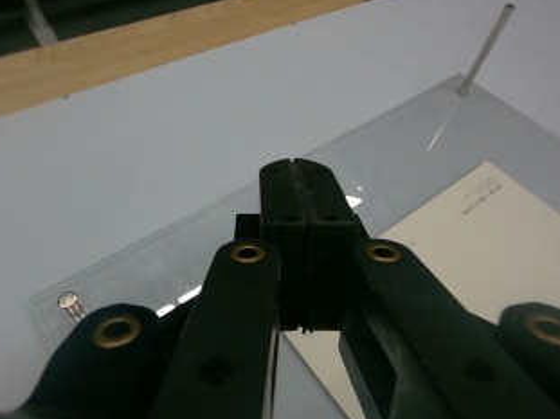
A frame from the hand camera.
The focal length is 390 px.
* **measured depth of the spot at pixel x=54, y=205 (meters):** 0.204
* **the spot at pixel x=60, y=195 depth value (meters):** 0.208
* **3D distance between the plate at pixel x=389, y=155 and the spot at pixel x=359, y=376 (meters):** 0.202
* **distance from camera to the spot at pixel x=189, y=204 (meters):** 0.215
